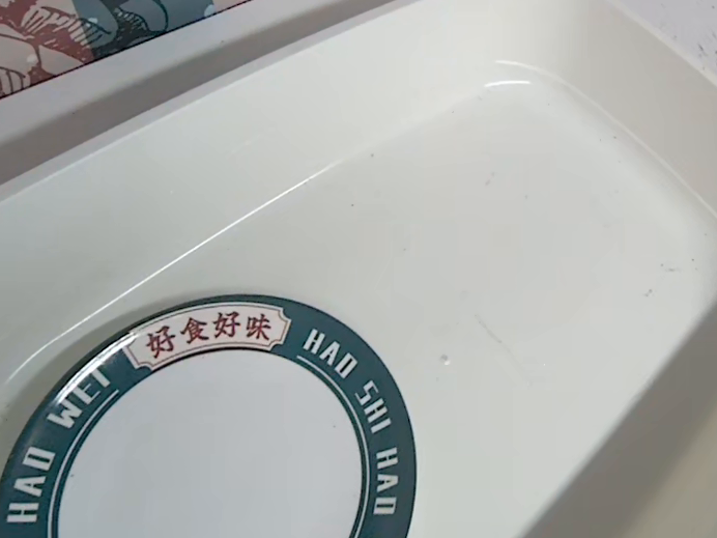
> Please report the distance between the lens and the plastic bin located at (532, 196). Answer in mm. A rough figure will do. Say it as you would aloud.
four hundred seventy-one millimetres
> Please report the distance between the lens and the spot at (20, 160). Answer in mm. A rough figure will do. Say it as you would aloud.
four hundred seventy-five millimetres
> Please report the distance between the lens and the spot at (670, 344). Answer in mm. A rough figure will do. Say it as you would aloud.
four hundred twenty-three millimetres
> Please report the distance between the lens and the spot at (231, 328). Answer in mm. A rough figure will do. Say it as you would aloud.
four hundred thirteen millimetres
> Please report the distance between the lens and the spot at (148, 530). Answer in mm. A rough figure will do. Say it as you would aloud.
three hundred sixty-nine millimetres
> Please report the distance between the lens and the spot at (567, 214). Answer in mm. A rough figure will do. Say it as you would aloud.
four hundred sixty-five millimetres
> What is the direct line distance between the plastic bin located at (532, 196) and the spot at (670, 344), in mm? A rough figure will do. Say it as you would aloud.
one hundred thirty-two millimetres
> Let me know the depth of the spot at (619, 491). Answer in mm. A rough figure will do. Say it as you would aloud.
three hundred eighty millimetres
